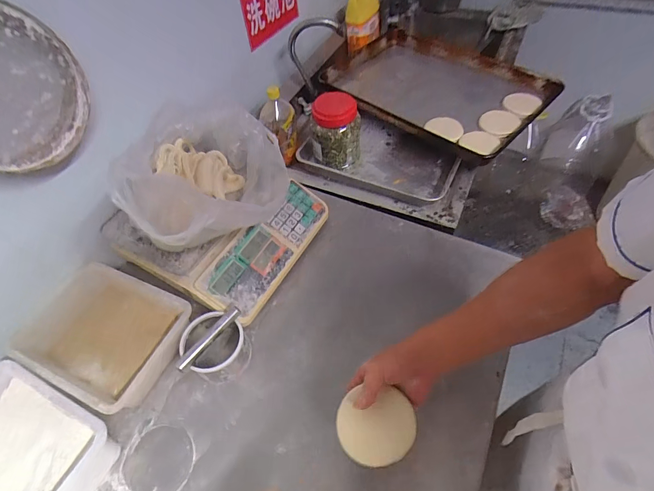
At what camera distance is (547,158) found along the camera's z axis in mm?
2119

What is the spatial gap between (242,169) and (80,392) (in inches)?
19.51

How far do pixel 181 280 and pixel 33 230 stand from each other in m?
0.283

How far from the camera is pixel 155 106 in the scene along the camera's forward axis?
3.764 feet

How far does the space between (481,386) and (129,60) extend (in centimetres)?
115.4

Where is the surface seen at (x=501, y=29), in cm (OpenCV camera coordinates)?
(95.6, -118.3, 194.1)

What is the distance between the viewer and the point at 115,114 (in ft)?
3.800

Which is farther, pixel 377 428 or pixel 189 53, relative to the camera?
pixel 189 53

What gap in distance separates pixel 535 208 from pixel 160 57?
6.680 feet

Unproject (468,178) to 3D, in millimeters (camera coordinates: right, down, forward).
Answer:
(386, -183, 965)

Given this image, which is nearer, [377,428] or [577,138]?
[377,428]

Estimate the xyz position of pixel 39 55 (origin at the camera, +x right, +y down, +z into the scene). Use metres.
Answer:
(-0.420, -0.278, 0.519)

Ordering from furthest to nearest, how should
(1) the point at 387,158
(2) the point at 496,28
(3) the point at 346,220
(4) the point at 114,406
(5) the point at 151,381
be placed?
(2) the point at 496,28 → (1) the point at 387,158 → (3) the point at 346,220 → (5) the point at 151,381 → (4) the point at 114,406

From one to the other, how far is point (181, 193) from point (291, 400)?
38.8cm

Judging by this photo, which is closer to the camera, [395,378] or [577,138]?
[395,378]

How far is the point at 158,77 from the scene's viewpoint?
101.4 cm

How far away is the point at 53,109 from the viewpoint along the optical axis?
55.8 centimetres

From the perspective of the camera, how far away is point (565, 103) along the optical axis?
6.961 ft

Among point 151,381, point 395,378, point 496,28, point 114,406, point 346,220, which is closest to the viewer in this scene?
point 395,378

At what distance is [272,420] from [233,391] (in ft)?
0.295

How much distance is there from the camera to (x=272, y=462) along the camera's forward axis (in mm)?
550

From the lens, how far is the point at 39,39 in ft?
1.670

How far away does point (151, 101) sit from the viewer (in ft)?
3.674
